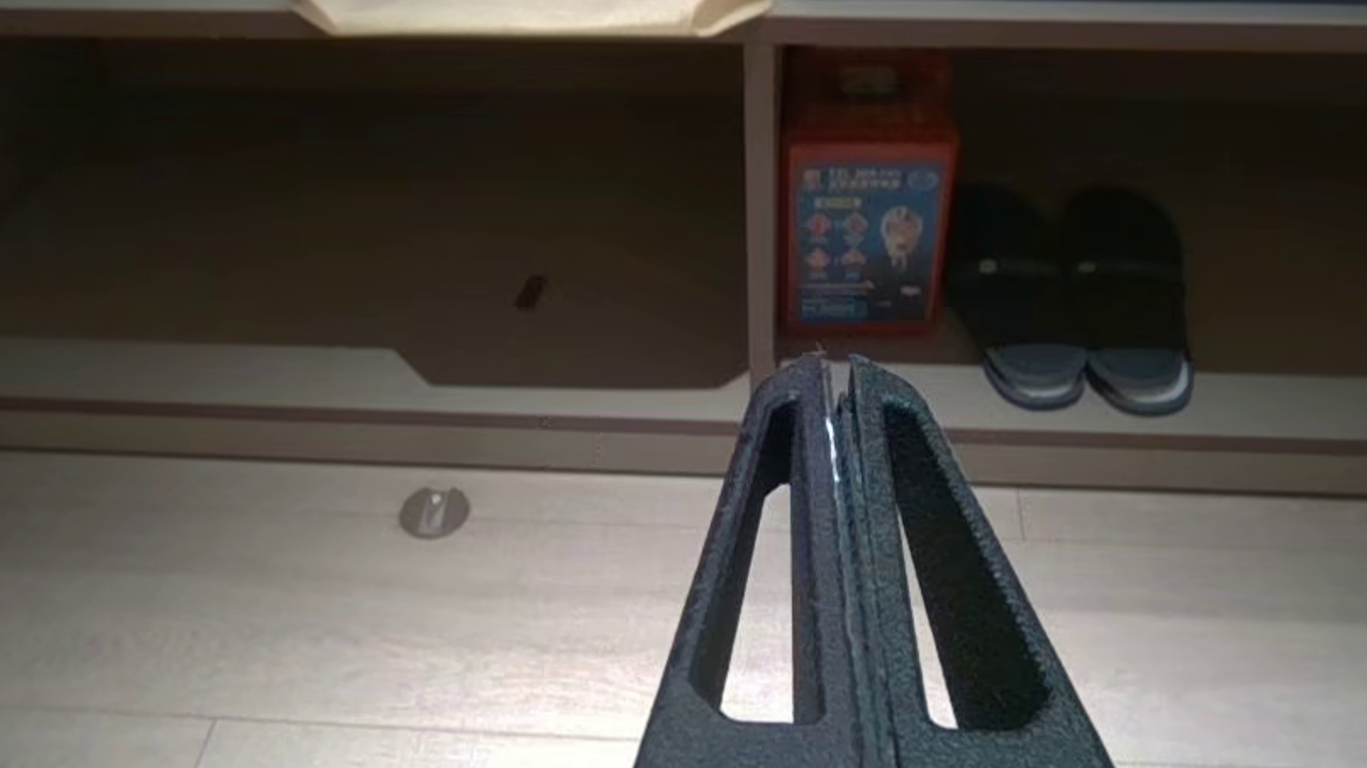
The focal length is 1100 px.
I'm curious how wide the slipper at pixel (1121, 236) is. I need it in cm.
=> 10.0 centimeters
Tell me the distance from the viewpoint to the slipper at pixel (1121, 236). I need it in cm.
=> 100.4 centimeters
